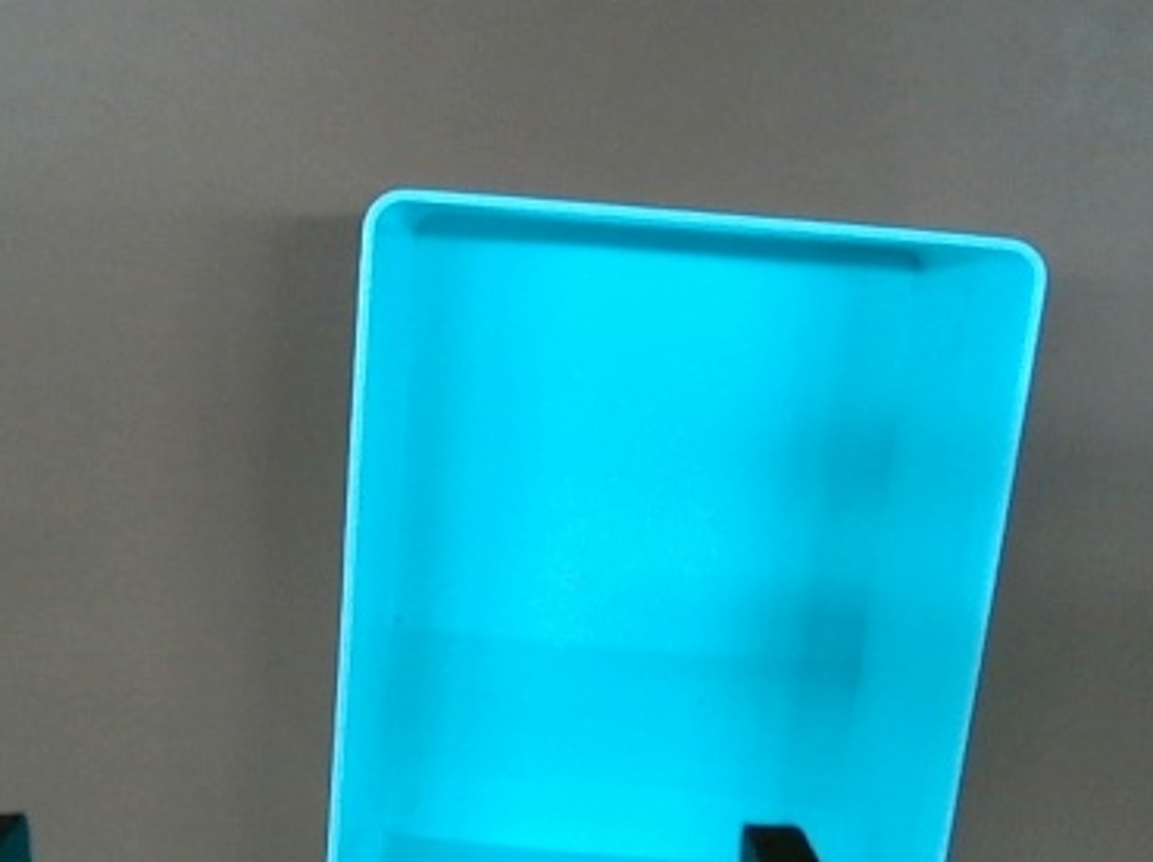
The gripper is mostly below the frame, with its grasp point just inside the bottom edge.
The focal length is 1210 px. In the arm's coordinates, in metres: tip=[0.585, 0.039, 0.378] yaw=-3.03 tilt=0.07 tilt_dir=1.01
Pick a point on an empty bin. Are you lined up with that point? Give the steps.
Empty bin: pixel (688, 560)
Where the gripper would land: (481, 396)
Offset right in the image ≈ 0.092 m
Offset up in the image ≈ -0.076 m
Image right, in the arm's axes = (cos(yaw), sin(yaw)) = (cos(-3.03), sin(-3.03)) = (-0.994, -0.111)
Image up, in the arm's axes = (-sin(yaw), cos(yaw)) = (0.111, -0.994)
Move = offset right × image right + offset up × image up = 0.092 × (-0.994, -0.111) + (-0.076) × (0.111, -0.994) = (-0.100, 0.065) m
New position = tip + move = (0.585, 0.039) + (-0.100, 0.065) = (0.485, 0.104) m
Length of the move = √((-0.100)² + 0.065²) = 0.119 m
Lined up (within 0.02 m)? 0.119 ≥ 0.02, so no
